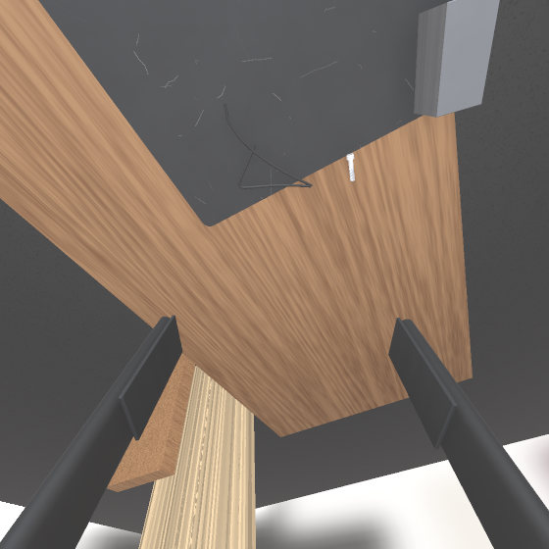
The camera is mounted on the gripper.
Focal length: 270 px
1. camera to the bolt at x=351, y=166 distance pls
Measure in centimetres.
roughly 34.3 cm
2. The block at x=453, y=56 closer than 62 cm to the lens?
yes
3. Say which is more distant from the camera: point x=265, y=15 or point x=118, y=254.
point x=118, y=254
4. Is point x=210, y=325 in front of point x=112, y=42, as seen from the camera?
no
